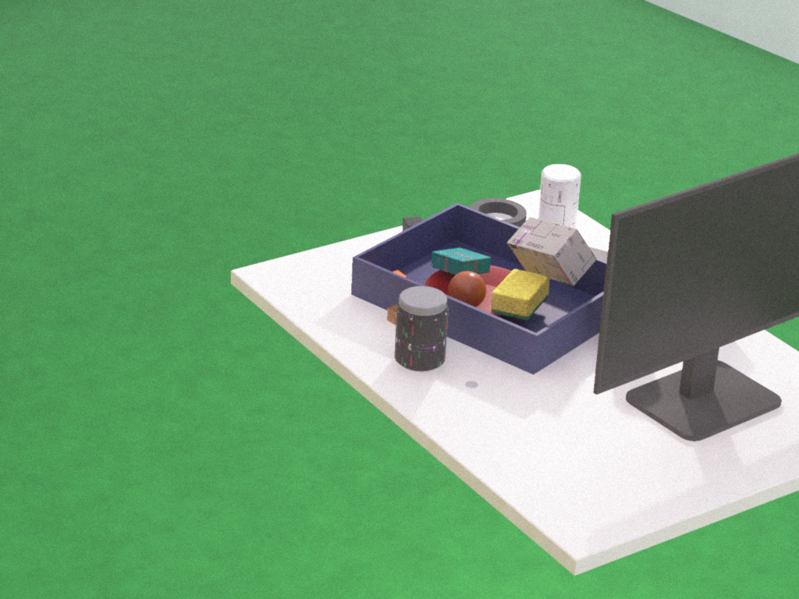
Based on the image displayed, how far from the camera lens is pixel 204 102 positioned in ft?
20.875

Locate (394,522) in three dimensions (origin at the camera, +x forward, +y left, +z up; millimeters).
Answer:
(4453, 11, -479)

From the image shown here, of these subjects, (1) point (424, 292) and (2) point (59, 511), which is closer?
(1) point (424, 292)

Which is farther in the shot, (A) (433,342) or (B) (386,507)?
(B) (386,507)

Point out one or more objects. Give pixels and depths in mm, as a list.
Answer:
- box (552, 250): 3531 mm
- can (559, 195): 3873 mm

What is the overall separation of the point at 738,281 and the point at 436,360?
0.513 metres

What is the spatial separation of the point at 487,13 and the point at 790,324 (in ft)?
7.296

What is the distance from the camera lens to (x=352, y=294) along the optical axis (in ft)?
12.013

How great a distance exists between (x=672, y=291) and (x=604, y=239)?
686 millimetres

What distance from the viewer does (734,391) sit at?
341.0 centimetres

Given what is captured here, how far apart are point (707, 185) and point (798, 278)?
13.37 inches

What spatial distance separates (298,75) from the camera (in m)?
6.583

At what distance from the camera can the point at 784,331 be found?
5.265 m

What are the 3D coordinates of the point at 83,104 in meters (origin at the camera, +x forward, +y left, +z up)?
(6.312, 0.963, 0.596)

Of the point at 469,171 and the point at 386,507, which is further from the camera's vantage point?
the point at 469,171

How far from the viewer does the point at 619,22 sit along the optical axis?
7.115 meters

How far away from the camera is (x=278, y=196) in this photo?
581.2 cm

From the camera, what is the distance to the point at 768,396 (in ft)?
11.160
